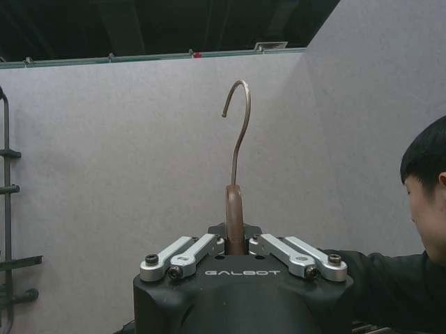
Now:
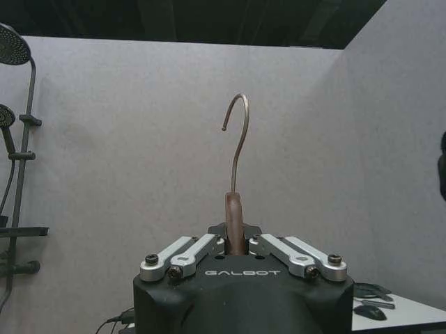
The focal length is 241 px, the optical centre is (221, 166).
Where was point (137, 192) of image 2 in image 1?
[124, 210]
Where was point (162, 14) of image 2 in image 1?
[128, 24]
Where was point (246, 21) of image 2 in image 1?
[213, 23]
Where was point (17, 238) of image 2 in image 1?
[12, 270]
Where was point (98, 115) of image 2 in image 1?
[77, 140]
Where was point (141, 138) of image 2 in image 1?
[122, 159]
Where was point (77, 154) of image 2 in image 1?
[61, 181]
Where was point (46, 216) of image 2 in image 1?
[38, 244]
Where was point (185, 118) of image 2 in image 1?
[161, 134]
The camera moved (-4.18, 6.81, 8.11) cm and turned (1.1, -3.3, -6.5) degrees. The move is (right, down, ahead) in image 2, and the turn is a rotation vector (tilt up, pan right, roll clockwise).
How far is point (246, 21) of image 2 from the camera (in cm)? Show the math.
In image 1: (213, 23)
Lens distortion: small
With the camera's turn undone = (213, 23) rotated by (-1.1, 3.3, 6.5) degrees = (243, 30)
Disparity in y = 30 - 21 = 9 px, too small to triangulate
Estimated depth: about 309.2 cm
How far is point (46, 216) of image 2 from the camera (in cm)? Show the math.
In image 1: (38, 244)
Lens distortion: too large to triangulate
Estimated depth: about 103.3 cm
